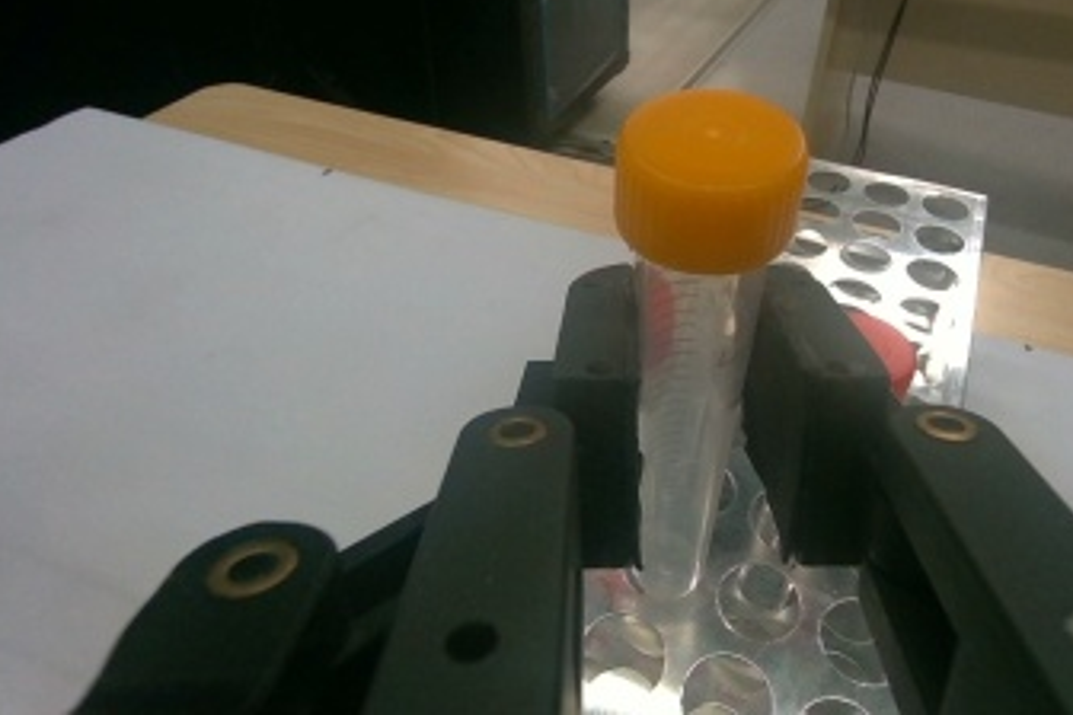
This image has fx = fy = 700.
Report the depth value at the orange-capped tube at pixel (710, 142). Measure in mm. A rough figure will do.
Approximately 66 millimeters.

Looking at the picture, what's the actual width of the orange cap at pixel (710, 183)? Measure in mm. A rough figure will do.
Approximately 18 millimeters.

I want to know how far the orange cap at pixel (710, 183) is from the orange-capped tube at pixel (710, 142). Measure in mm. A rough figure will do.
Approximately 7 millimeters.

